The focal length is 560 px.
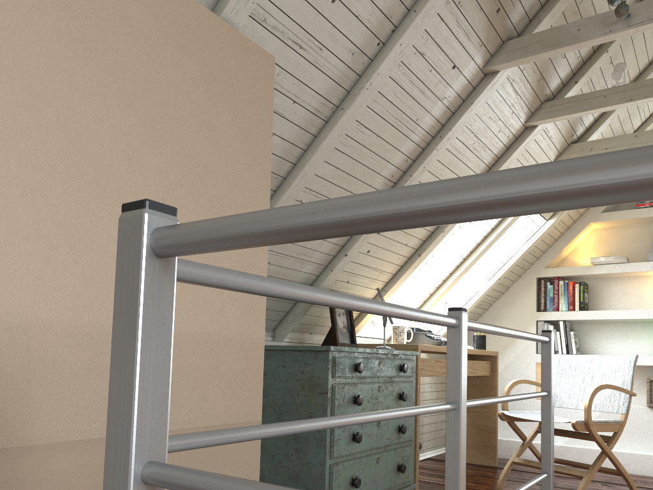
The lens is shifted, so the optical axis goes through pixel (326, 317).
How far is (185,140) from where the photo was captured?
1284 millimetres

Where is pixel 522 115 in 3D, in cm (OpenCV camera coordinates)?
(93, -96, 265)

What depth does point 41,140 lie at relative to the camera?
1005 mm

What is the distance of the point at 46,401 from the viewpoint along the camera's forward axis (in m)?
1.01

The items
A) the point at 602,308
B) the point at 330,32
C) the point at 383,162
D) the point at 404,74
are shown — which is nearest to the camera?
the point at 330,32

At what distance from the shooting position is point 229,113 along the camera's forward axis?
55.3 inches

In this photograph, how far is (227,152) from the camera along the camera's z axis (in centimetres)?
140

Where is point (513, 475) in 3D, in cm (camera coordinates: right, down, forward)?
(122, 102, 365)

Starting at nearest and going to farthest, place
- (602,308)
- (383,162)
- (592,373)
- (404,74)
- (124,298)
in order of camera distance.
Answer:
(124,298)
(404,74)
(383,162)
(592,373)
(602,308)

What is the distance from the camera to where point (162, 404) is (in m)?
0.42

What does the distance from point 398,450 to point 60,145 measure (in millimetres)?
2037

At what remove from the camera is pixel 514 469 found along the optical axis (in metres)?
3.83

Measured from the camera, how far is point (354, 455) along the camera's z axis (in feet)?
7.66

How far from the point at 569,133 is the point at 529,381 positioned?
1.41 metres

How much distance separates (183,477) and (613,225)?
14.7ft

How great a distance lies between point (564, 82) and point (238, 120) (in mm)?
1919

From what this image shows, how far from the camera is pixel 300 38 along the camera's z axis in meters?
1.64

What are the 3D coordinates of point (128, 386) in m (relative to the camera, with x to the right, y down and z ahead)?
(-0.14, 0.05, 0.40)

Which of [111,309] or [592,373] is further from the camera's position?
[592,373]

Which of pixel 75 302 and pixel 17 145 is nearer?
pixel 17 145

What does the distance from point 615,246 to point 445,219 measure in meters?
4.48

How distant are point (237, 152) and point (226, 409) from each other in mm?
647

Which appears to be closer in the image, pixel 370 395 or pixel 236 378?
pixel 236 378
